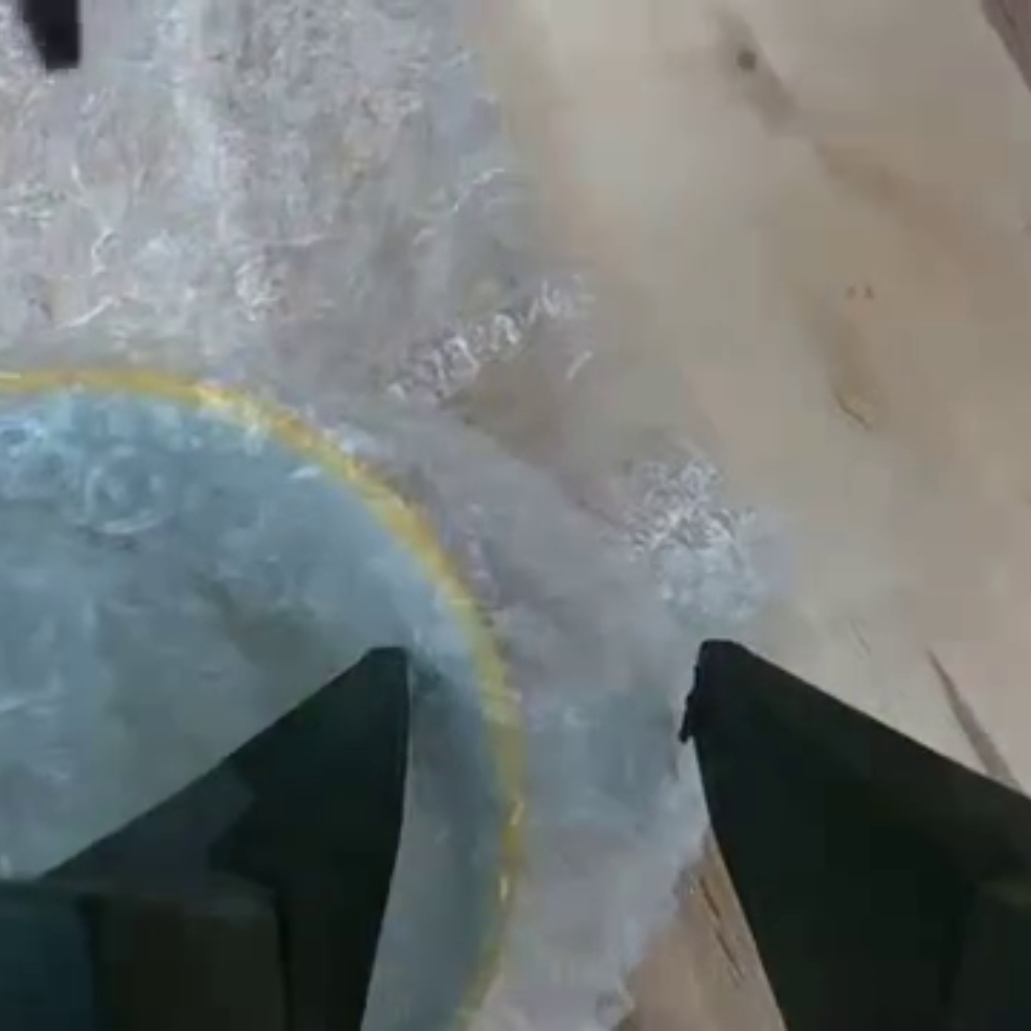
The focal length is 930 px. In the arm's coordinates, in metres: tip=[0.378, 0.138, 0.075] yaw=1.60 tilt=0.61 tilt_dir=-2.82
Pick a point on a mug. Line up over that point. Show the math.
Mug: pixel (1, 688)
Spot straight below the gripper: (591, 702)
Error right in the picture ≈ -0.069 m
Error up in the picture ≈ -0.001 m
Picture right, in the arm's axes = (cos(yaw), sin(yaw)) = (cos(1.60), sin(1.60)) = (-0.029, 1.000)
Picture up, in the arm's axes = (-sin(yaw), cos(yaw)) = (-1.000, -0.029)
Move = error right × picture right + error up × picture up = -0.069 × (-0.029, 1.000) + (-0.001) × (-1.000, -0.029) = (0.003, -0.069) m
New position = tip + move = (0.378, 0.138) + (0.003, -0.069) = (0.381, 0.069) m
Distance to move = √(0.003² + (-0.069)²) = 0.069 m
Lined up to begin with (within 0.02 m)? 0.069 ≥ 0.02, so no
